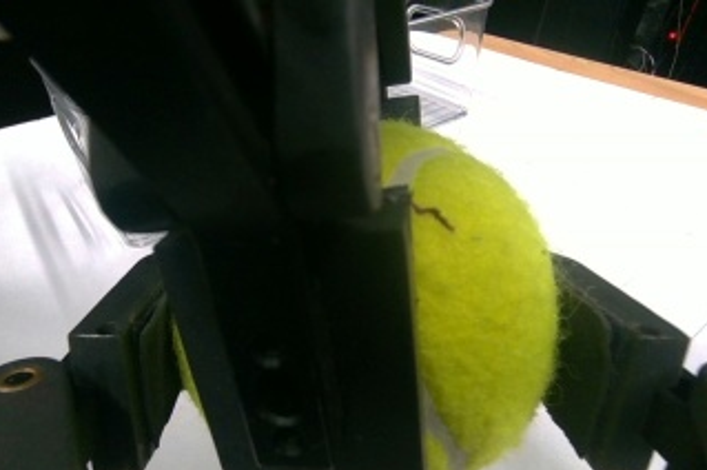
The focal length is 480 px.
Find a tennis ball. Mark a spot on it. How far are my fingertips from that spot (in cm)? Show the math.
Where the fingertips would meet: at (351, 302), depth ~ 11.2 cm
Tennis ball: at (482, 267), depth ~ 6.4 cm
Forward = object depth - fingertip depth = 6.4 - 11.2 = -4.8 cm
Right of the fingertips ~ 1.4 cm
Down from the fingertips ~ -0.8 cm
Straight-line distance = sqrt(forward**2 + right**2 + down**2) = sqrt((-4.8)**2 + 1.4**2 + (-0.8)**2) = 5.1 cm
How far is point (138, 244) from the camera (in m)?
0.24
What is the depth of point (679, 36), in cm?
140.0
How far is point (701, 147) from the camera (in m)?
0.29
